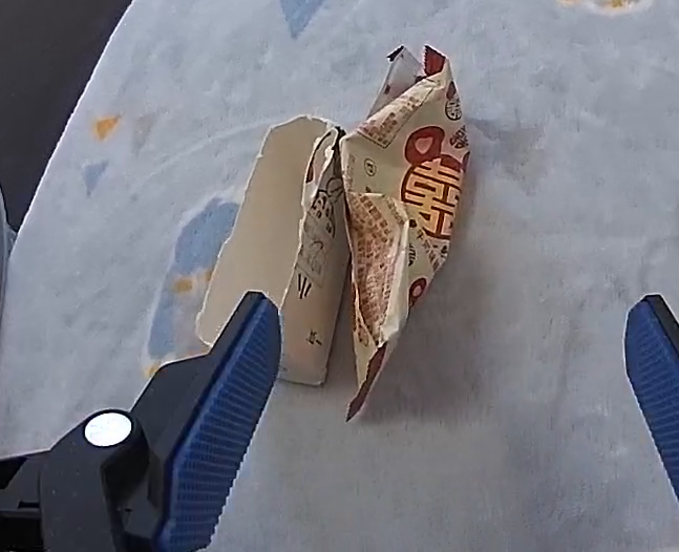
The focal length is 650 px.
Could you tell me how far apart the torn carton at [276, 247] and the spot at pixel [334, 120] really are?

8.5cm or so.

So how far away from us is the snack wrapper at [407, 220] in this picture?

19.1cm or so.

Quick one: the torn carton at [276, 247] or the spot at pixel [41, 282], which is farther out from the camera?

The spot at pixel [41, 282].

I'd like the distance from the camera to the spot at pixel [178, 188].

Approximately 27.1cm.

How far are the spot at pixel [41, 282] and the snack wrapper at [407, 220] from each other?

About 17.9cm, straight-line.

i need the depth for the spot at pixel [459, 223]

The spot at pixel [459, 223] sits about 22.1cm away.

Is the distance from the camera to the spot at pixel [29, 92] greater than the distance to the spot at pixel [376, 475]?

yes

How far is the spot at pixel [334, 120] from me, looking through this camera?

The depth is 25.9cm.

